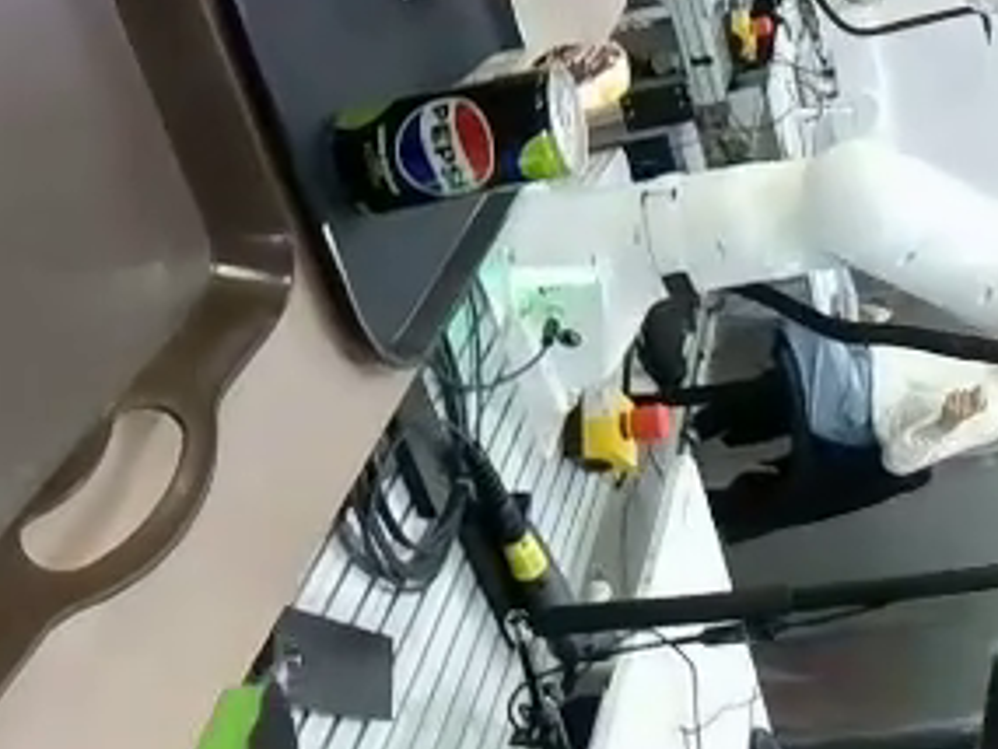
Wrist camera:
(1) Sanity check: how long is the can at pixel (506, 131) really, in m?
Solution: Maybe 0.117 m.
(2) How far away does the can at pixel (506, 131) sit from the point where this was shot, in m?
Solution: 0.566 m or so.
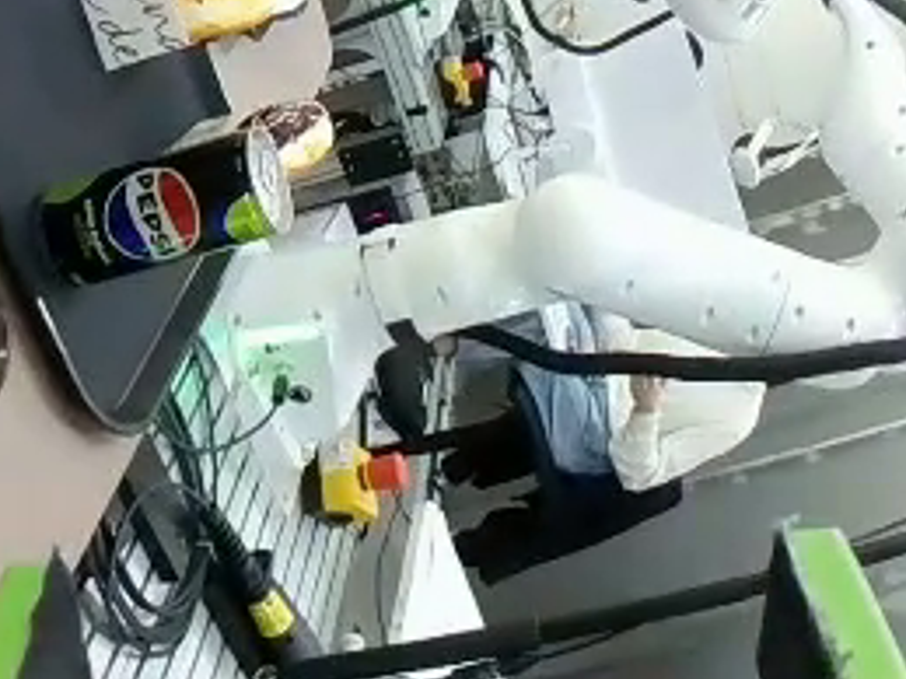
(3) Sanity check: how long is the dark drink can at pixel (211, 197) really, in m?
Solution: Maybe 0.118 m.
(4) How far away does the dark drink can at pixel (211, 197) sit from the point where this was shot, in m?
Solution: 0.588 m or so.
